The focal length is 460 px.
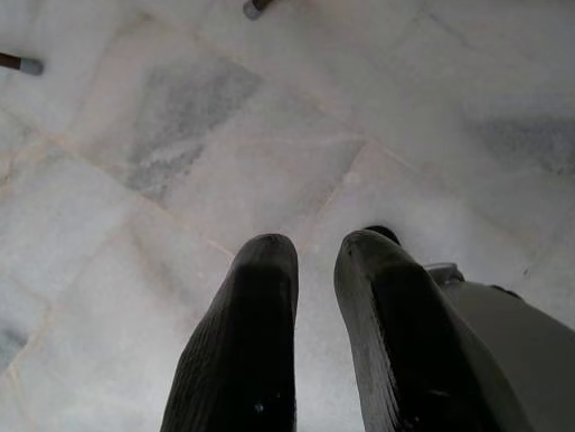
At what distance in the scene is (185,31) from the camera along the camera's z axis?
71.6 cm

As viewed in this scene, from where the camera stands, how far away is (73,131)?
748 mm

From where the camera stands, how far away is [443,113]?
0.64 m

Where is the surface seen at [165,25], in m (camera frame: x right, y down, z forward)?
(-0.196, -0.305, 0.724)

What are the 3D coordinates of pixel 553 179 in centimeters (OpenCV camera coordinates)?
(36.0, -4.9, 62.0)

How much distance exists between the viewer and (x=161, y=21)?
0.73 meters

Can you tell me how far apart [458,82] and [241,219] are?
368 mm

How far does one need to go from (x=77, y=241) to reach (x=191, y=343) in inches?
29.13

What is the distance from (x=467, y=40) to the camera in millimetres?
644

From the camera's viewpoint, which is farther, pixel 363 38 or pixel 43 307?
pixel 43 307

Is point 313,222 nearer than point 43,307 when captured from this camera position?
Yes

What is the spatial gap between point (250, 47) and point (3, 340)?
0.63m

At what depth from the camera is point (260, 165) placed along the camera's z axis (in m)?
0.68

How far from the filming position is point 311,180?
66.9 centimetres

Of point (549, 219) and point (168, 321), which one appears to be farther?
point (168, 321)

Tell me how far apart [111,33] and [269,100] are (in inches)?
11.75

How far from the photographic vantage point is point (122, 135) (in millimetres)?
729

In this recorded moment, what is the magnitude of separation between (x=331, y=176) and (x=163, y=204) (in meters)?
0.26

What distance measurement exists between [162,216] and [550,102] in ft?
1.91

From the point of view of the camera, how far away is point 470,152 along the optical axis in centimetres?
63.6

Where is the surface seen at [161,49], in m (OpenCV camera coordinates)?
(-0.201, -0.265, 0.723)
